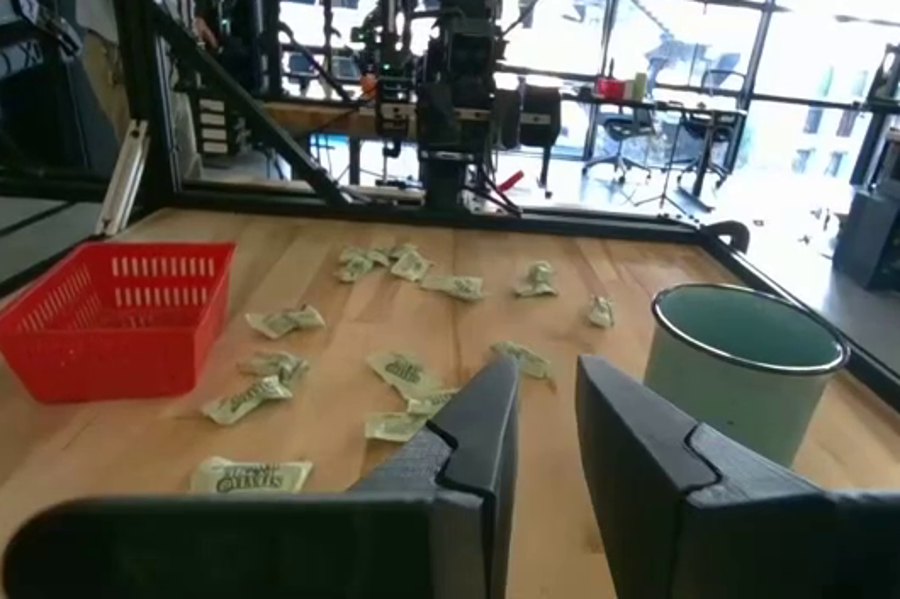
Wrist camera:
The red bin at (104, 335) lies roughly 13 inches from the fingertips.
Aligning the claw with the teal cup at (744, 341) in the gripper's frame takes 6 inches right and 4 inches down.
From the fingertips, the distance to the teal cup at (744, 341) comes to 12 inches.
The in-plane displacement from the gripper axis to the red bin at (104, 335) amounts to 10 inches left and 3 inches down.
